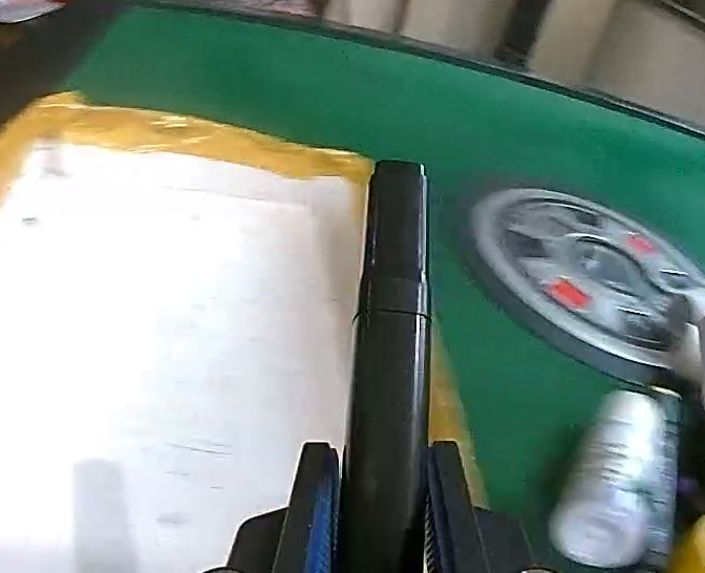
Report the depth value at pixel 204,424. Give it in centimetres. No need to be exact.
23 cm.

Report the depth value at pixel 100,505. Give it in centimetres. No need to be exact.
19 cm.

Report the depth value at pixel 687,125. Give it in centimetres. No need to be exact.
79 cm.

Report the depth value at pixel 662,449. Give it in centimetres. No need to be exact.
23 cm.

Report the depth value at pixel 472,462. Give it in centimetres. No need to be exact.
25 cm.

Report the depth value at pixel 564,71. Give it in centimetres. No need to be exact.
194 cm.

